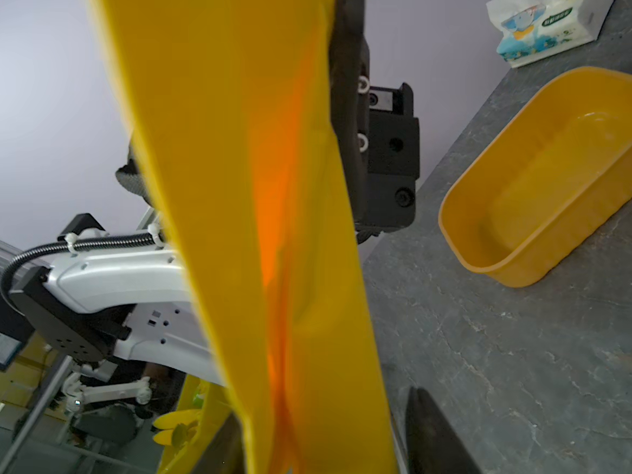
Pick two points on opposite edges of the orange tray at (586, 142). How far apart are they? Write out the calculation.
True span: about 16.4 cm
Edges: (510, 121), (602, 223)
Span in pixels = sqrt((602 - 510)^2 + (223 - 121)^2) = 137 px
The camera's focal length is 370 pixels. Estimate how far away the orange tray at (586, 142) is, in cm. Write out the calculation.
Depth = focal length * true span / span in pixels = 370 * 16.4 / 137 = 44.3 cm
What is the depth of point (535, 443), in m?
0.331
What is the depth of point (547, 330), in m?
0.373
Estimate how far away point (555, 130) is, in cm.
47.6
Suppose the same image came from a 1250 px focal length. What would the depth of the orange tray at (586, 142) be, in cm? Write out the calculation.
Depth = focal length * true span / span in pixels = 1250 * 16.4 / 137 = 149.6 cm
